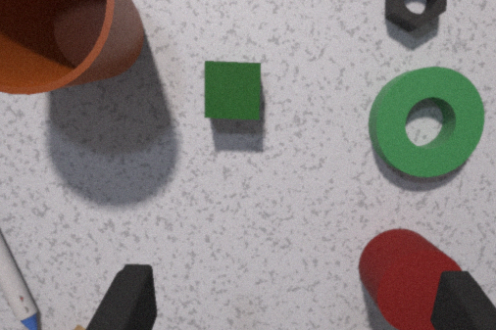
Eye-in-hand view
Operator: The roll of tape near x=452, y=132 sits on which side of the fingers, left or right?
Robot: right
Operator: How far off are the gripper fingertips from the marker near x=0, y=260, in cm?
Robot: approx. 24.1 cm
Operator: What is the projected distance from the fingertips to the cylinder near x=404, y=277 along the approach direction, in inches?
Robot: approx. 4.3 in
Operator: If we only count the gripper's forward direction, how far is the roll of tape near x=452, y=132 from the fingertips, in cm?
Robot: approx. 15.7 cm
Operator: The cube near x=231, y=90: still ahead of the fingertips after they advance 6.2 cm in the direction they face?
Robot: yes
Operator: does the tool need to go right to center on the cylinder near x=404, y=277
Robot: yes
